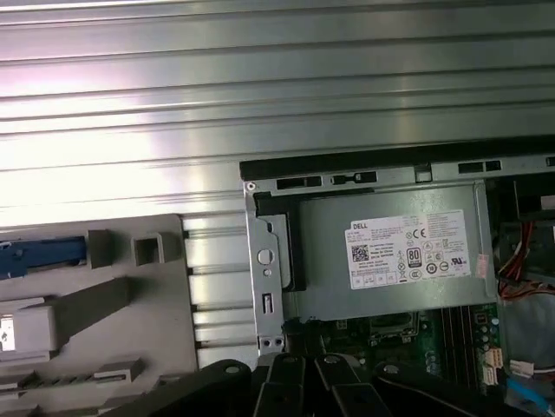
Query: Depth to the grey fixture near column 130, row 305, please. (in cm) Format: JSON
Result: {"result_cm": 35.5}
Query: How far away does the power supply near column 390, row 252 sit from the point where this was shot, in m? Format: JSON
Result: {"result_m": 0.215}
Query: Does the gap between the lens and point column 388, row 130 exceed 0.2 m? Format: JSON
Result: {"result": true}
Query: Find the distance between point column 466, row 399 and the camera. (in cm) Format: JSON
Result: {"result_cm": 8.9}
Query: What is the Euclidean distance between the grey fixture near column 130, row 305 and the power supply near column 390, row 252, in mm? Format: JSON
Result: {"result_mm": 274}
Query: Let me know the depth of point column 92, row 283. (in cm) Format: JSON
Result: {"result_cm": 35.2}
